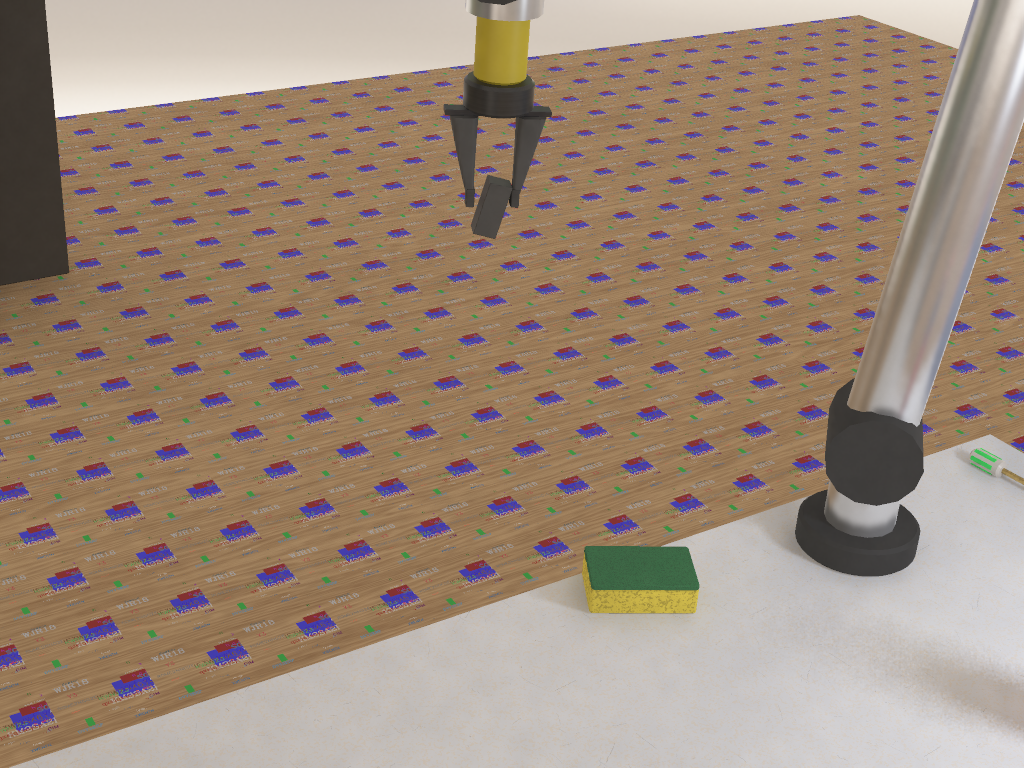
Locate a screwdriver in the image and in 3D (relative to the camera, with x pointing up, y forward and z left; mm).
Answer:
(991, 464), at (-98, 1852, -587)

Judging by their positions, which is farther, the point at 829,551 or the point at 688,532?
the point at 688,532

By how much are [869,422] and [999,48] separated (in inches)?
15.79

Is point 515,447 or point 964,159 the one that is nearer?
point 964,159

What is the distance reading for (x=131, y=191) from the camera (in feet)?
15.993

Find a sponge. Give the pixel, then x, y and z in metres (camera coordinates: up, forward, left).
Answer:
(640,579), at (-0.202, 1.563, -0.133)

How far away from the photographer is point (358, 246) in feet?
15.026

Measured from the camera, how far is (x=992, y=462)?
1.852 metres

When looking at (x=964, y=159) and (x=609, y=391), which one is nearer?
(x=964, y=159)

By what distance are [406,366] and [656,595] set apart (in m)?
2.396

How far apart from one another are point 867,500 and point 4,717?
5.571ft

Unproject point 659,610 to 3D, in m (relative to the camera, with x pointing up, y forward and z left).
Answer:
(-0.235, 1.570, -0.153)

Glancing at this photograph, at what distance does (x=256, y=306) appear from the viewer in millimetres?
4171

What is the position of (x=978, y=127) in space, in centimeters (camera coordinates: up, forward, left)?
(24.3, 143.3, -44.2)

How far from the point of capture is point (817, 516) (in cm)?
169.2

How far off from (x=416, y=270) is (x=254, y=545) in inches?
58.12

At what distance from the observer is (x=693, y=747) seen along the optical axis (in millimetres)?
1395

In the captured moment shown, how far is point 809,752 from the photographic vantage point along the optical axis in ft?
4.584

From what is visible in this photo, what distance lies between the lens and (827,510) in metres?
1.684
